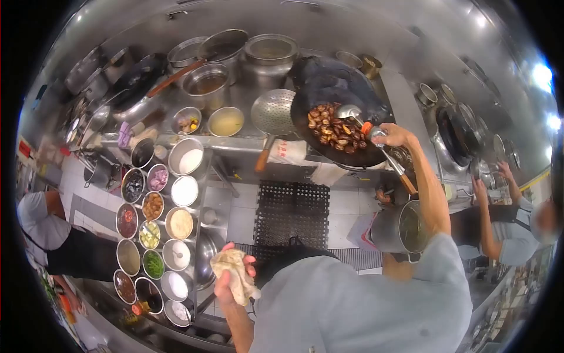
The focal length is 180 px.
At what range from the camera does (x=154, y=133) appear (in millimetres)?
692

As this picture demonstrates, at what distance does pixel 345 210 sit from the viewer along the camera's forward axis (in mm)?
1439

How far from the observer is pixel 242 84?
3.199 ft

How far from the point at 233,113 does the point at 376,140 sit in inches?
24.94

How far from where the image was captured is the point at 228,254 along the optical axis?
0.321m

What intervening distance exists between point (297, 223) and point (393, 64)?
195.2cm

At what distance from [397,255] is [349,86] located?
1.316 meters

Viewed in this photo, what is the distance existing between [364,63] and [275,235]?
1411 millimetres

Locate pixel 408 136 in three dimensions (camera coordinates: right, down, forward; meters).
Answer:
(0.306, -0.096, 0.389)

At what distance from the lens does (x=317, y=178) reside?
908 mm

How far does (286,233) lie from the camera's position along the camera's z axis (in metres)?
1.330

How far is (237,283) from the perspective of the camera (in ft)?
0.970

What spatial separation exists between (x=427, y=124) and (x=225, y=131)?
126.4 centimetres

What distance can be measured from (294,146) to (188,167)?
1.476 ft

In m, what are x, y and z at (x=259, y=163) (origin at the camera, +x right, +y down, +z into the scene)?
(-0.112, -0.034, 0.653)

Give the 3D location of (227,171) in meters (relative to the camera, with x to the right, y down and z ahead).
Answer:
(-0.367, -0.011, 1.006)

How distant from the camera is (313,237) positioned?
1349 millimetres

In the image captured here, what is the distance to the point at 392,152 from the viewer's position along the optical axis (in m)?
0.476
